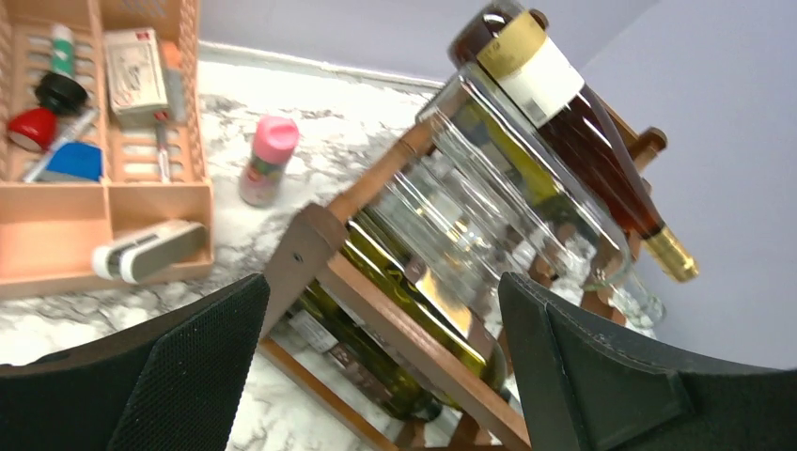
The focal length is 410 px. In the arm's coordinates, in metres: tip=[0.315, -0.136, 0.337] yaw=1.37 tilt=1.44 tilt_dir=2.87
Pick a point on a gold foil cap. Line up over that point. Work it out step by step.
Gold foil cap: at (673, 257)
Going straight down, the gripper lands at: (241, 405)
Offset right in the picture ≈ 0.337 m
Offset up in the picture ≈ 0.115 m
Picture right, in the arm's axes = (cos(yaw), sin(yaw)) = (cos(1.37), sin(1.37)) = (0.199, 0.980)
Picture up, in the arm's axes = (-sin(yaw), cos(yaw)) = (-0.980, 0.199)
Move = offset right * picture right + offset up * picture up = 0.337 * (0.199, 0.980) + 0.115 * (-0.980, 0.199) = (-0.046, 0.353) m
New position = tip + move = (0.315, -0.136) + (-0.046, 0.353) = (0.269, 0.217) m
Length of the move = sqrt((-0.046)^2 + 0.353^2) = 0.356 m
Already lined up (within 0.02 m)? 0.356 >= 0.02, so no
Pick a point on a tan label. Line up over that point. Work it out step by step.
Tan label: at (513, 47)
Going straight down, the gripper lands at: (241, 405)
Offset right in the picture ≈ 0.121 m
Offset up in the picture ≈ 0.239 m
Picture right, in the arm's axes = (cos(yaw), sin(yaw)) = (cos(1.37), sin(1.37)) = (0.199, 0.980)
Picture up, in the arm's axes = (-sin(yaw), cos(yaw)) = (-0.980, 0.199)
Move = offset right * picture right + offset up * picture up = 0.121 * (0.199, 0.980) + 0.239 * (-0.980, 0.199) = (-0.210, 0.166) m
New position = tip + move = (0.315, -0.136) + (-0.210, 0.166) = (0.105, 0.030) m
Length of the move = sqrt((-0.210)^2 + 0.166^2) = 0.268 m
Already lined up (within 0.02 m)? 0.268 >= 0.02, so no
